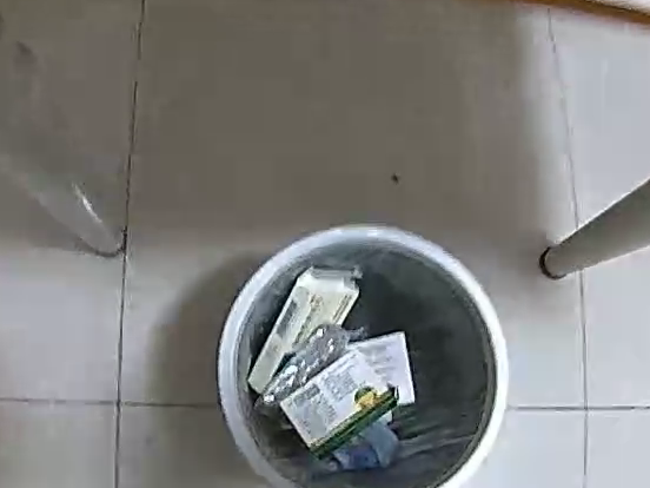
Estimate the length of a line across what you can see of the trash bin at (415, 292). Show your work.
Real size ≈ 23.2 cm
Edges: (218, 373), (506, 373)
Size in the image = 506 - 218 = 288 px
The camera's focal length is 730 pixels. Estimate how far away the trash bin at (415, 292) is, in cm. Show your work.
Distance = focal length × real size / size in the image = 730 × 23.2 / 288 = 58.8 cm
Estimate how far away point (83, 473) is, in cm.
81.7
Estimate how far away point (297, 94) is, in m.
0.876
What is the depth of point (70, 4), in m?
0.902
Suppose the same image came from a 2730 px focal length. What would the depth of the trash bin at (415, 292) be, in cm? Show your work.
Distance = focal length × real size / size in the image = 2730 × 23.2 / 288 = 219.9 cm
